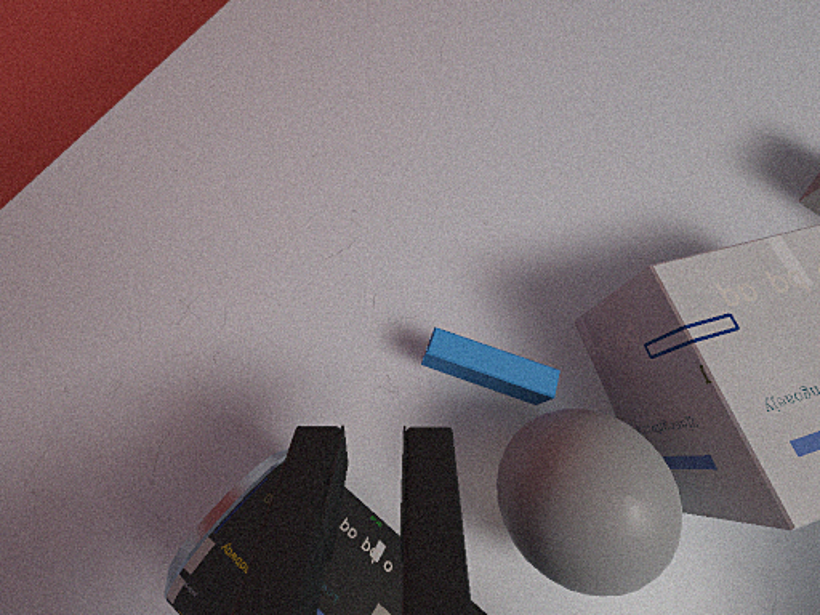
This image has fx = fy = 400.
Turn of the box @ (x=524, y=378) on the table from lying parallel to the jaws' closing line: 18°
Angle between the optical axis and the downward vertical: 22°
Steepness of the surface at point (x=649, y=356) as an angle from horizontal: 90°
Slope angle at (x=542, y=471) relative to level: 50°
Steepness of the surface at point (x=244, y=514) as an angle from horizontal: 16°
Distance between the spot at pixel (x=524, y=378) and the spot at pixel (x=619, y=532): 6.0 centimeters
